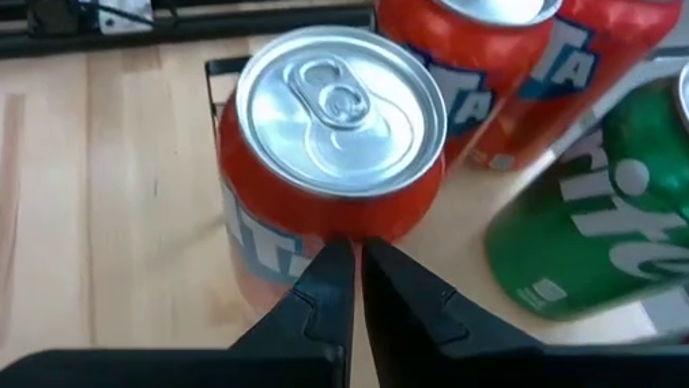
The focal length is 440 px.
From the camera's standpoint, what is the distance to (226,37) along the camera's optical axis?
46.9 centimetres

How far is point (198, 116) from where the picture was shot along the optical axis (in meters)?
0.42

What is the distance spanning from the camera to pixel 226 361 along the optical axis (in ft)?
0.12

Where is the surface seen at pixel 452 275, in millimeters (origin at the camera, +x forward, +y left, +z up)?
(227, -54, -41)

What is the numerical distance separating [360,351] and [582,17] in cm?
16.4

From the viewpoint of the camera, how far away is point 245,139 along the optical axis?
0.339 ft

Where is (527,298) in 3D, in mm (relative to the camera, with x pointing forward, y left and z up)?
(209, -85, -48)

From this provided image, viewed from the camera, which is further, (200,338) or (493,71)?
(200,338)

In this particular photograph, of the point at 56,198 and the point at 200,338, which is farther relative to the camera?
the point at 56,198

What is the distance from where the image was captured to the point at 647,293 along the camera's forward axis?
17.0cm

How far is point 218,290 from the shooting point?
347 mm

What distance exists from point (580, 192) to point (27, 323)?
0.36 m

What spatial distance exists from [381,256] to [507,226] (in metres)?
0.14

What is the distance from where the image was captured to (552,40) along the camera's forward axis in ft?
0.58

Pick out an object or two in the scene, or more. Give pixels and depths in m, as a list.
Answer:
- red Fanta can (332, 146): 0.106 m
- green Sprite can (646, 200): 0.139 m

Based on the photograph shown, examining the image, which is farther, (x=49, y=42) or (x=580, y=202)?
(x=49, y=42)

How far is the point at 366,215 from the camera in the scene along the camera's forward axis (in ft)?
0.35
